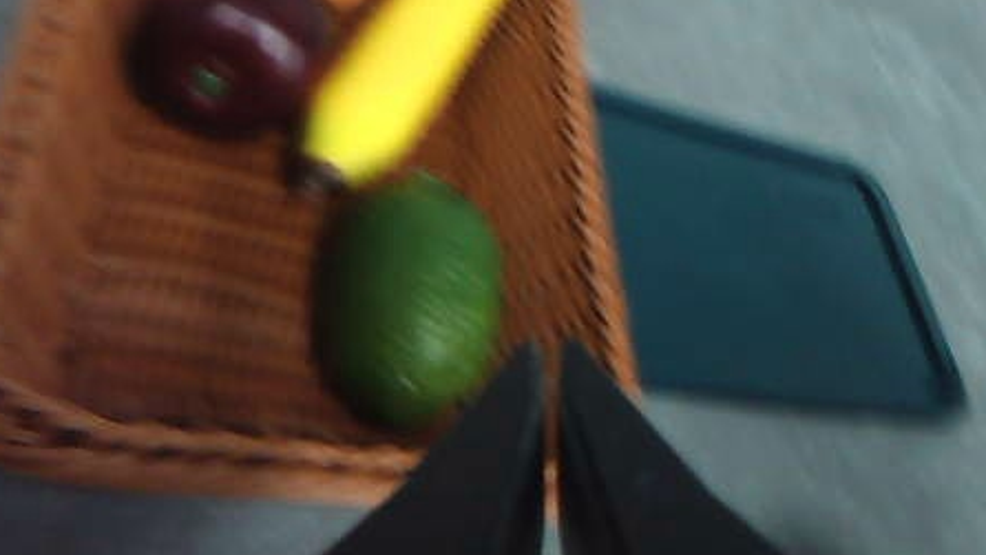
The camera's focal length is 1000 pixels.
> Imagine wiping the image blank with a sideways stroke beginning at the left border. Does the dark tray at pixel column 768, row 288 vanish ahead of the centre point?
no
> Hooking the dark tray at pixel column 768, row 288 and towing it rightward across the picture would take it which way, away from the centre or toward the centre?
away from the centre
